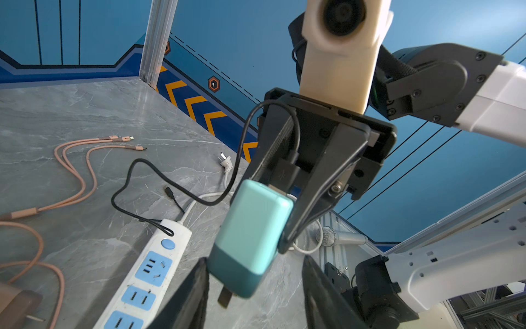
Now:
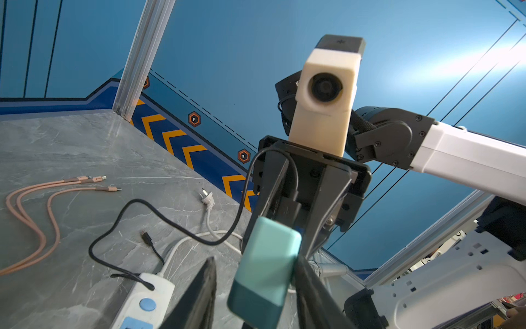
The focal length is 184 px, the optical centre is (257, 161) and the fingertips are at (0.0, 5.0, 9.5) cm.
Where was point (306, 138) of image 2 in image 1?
[318, 90]
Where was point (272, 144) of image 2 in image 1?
[278, 98]
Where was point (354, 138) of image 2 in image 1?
[386, 87]
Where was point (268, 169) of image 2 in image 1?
[268, 125]
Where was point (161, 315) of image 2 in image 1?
[179, 254]
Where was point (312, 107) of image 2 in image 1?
[324, 46]
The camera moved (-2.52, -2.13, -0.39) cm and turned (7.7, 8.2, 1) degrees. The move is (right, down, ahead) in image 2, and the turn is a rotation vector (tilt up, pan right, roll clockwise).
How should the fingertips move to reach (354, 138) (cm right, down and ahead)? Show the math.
Match in image 1: (386, 87)
Lens distortion: small, but non-square pixels can throw off triangulation
Depth by eye ≈ 20.5 cm
Right of the camera ≈ 10.8 cm
Down from the camera ≈ -2.4 cm
Offset = (right, down, depth) - fingertips = (10.8, -2.4, 20.5) - (0.0, 5.0, 9.5) = (10.8, -7.4, 11.0) cm
Between the fingers? no
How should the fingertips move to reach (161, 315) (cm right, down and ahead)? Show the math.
Match in image 1: (179, 254)
Lens distortion: small
Corrected for the turn = (179, 254) rotated by (-7.7, -8.2, -1) degrees = (139, 299)
Disparity in x = 139 - 161 = -22 px
Pixels from centre = 139 - 257 = -118 px
Depth = (focal length × move right - pixels from centre × move ahead) / disparity = (184 × (-2.52) - (-118) × (-0.39)) / (-22) = (-463.68 - 46.02) / (-22) = -509.7 / (-22) = 23.2 cm
Right of the camera ≈ -12.1 cm
Down from the camera ≈ 18.2 cm
Offset = (right, down, depth) - fingertips = (-12.1, 18.2, 23.2) - (0.0, 5.0, 9.5) = (-12.1, 13.2, 13.7) cm
Between the fingers? no
